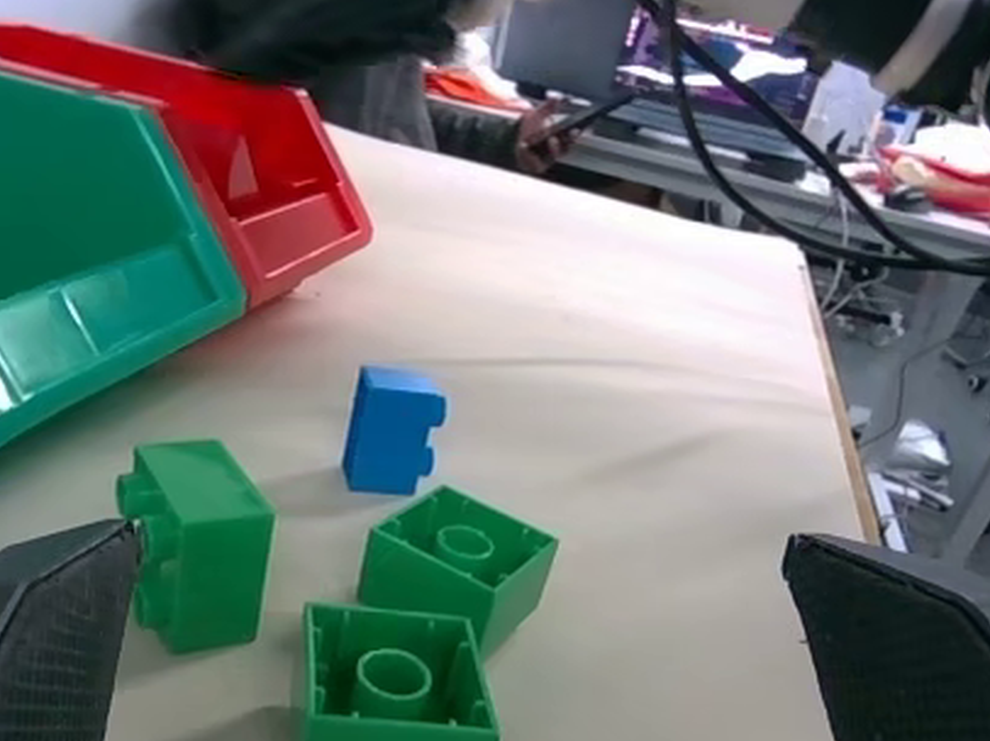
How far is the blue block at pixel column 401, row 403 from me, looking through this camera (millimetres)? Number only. 258
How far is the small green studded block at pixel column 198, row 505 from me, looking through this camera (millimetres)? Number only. 185
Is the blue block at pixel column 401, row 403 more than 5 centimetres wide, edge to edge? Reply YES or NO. NO
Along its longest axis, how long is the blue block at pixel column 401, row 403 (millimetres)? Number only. 34
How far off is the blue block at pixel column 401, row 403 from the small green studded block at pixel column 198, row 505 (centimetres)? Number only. 8.7
